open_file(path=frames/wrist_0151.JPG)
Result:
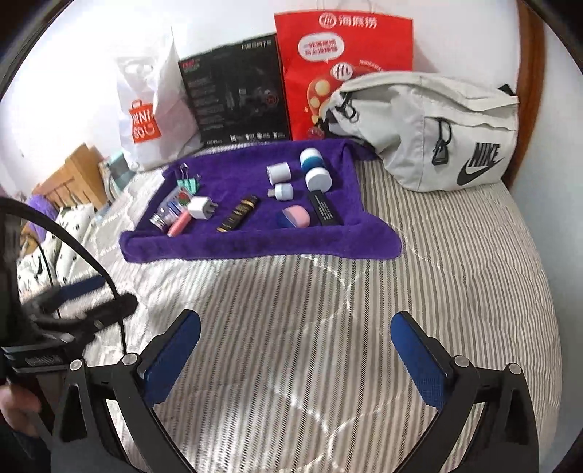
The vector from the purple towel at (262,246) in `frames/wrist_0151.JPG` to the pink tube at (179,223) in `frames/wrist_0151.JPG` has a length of 0.14 m.
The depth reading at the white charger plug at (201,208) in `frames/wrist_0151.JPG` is 0.30 m.
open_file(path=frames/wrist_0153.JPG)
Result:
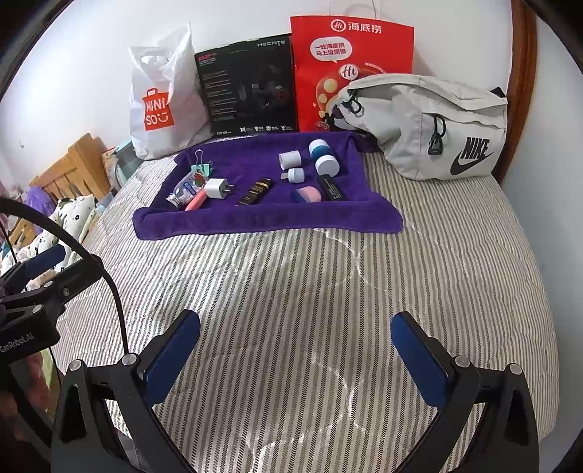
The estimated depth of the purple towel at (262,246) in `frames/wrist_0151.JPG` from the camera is 0.25 m.
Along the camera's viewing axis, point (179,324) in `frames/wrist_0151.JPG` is 0.09 m out.
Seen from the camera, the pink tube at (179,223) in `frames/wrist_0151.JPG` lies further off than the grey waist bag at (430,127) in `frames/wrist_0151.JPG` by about 0.07 m.
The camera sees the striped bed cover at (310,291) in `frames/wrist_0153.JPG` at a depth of 0.24 m.
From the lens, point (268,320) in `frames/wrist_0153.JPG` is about 0.22 m away.
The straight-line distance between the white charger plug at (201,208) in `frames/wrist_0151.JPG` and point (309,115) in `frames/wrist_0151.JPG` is 0.25 m.
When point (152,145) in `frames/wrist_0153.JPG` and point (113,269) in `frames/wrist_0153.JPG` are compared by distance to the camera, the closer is point (113,269) in `frames/wrist_0153.JPG`.
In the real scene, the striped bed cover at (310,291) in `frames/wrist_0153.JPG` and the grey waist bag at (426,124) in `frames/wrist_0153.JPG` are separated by 0.29 m, point to point.
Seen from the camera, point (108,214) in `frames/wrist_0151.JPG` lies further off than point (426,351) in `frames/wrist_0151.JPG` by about 0.32 m.
